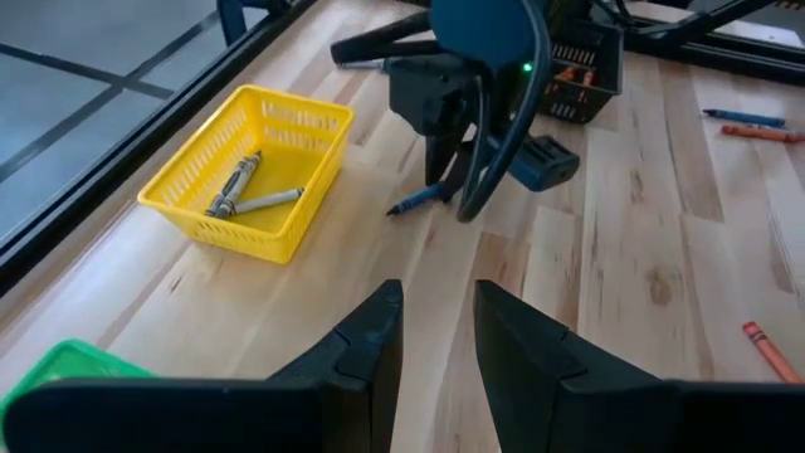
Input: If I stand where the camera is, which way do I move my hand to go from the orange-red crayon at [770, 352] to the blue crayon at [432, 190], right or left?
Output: left
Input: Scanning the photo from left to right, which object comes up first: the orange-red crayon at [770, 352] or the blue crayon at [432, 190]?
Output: the blue crayon
